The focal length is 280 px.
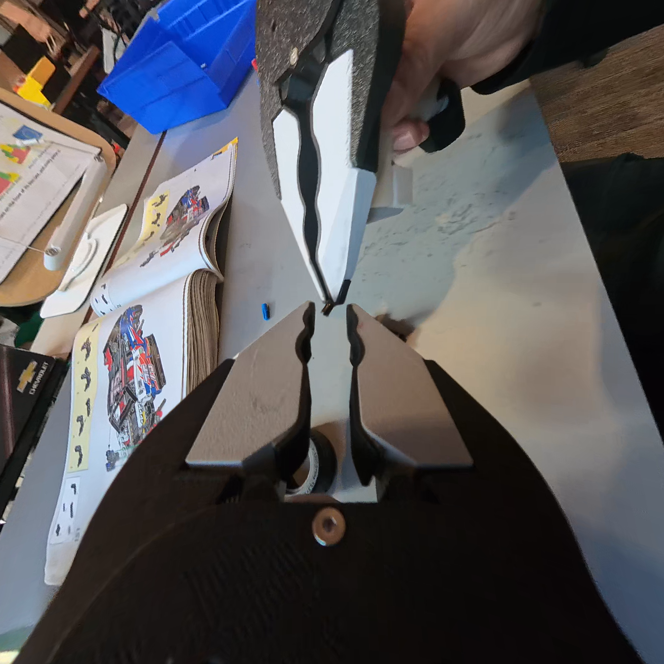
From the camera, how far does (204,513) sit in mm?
52

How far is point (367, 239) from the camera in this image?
0.23m

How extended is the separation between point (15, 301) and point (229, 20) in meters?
0.61

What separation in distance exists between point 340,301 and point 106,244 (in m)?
0.55

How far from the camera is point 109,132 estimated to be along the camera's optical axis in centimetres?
179.0

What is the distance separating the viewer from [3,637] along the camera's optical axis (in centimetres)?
25.5

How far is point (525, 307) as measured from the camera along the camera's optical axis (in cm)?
16.2

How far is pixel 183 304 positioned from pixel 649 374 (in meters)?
0.32

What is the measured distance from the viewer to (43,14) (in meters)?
4.00

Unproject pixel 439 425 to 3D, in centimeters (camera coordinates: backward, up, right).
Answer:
(-7.3, -2.4, 2.8)

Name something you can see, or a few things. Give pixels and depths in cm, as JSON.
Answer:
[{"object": "printed sheet", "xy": [36, 172], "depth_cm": 40.5}, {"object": "coloured car drawing", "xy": [144, 341], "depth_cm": 26.9}, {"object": "pale grey worktop", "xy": [467, 323], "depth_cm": 17.4}, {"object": "blue plastic bin", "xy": [180, 72], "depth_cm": 43.6}, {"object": "small blue lego pin", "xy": [265, 311], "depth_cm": 25.1}]

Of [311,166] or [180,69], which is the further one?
[180,69]

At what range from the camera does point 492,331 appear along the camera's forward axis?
0.544ft

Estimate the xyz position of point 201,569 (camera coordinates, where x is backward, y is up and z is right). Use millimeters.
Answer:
(-45, -38, -21)

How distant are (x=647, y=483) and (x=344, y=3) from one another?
226 millimetres

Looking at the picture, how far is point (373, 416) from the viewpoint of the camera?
7.5 cm

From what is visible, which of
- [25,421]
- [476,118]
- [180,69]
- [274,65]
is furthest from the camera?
[180,69]

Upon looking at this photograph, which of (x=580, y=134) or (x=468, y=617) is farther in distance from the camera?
(x=580, y=134)
